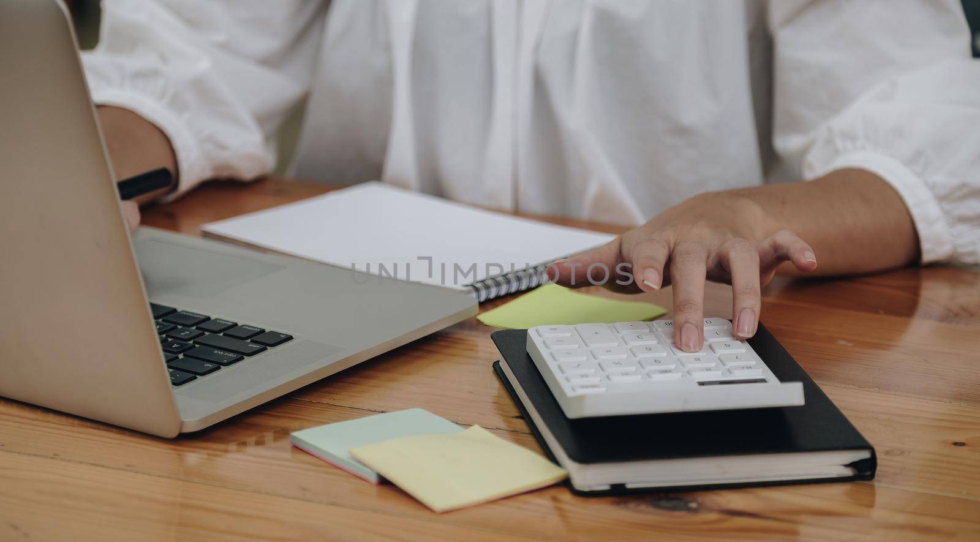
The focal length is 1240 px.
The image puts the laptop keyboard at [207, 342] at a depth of 66 cm.
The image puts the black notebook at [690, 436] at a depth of 56 cm.
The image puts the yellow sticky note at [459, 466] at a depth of 56 cm.
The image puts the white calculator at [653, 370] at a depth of 59 cm.
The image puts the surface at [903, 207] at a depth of 90 cm.
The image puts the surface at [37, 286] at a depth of 56 cm.
